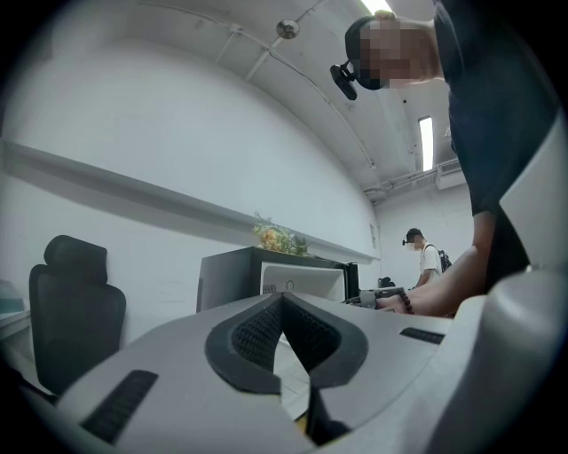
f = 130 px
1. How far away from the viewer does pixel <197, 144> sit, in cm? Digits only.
65.0
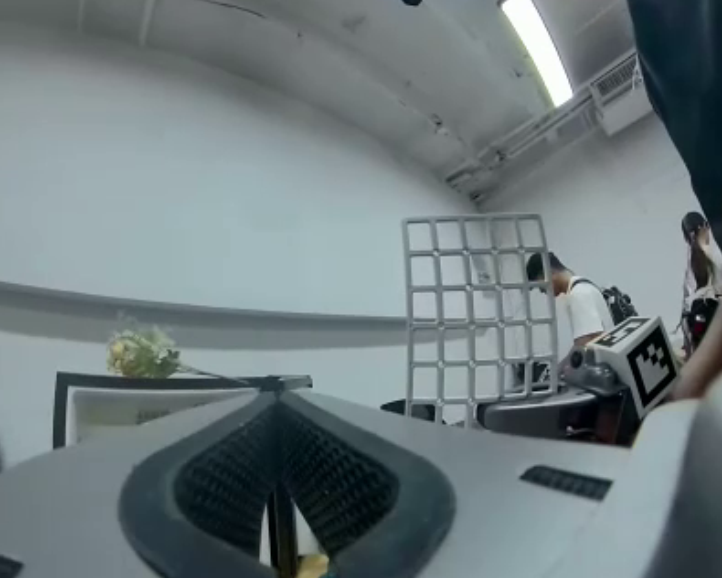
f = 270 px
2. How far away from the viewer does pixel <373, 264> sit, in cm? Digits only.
170.5
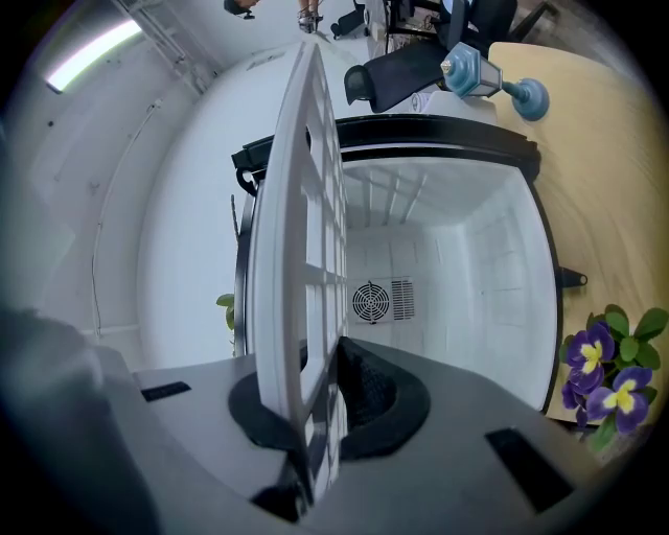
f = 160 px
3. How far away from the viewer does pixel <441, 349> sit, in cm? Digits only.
31.0
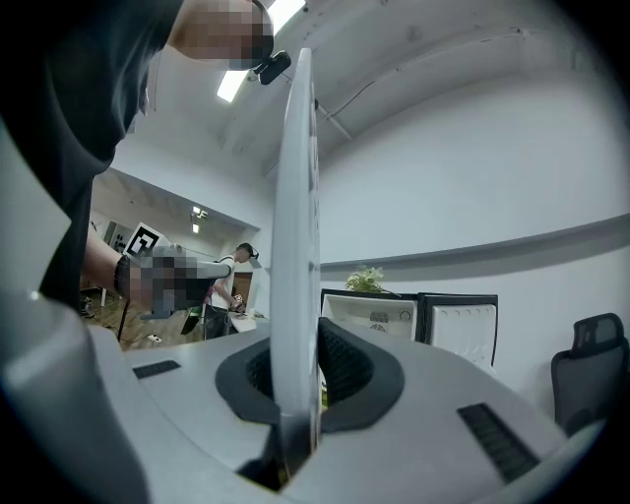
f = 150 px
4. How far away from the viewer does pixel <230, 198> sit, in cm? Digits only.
209.7
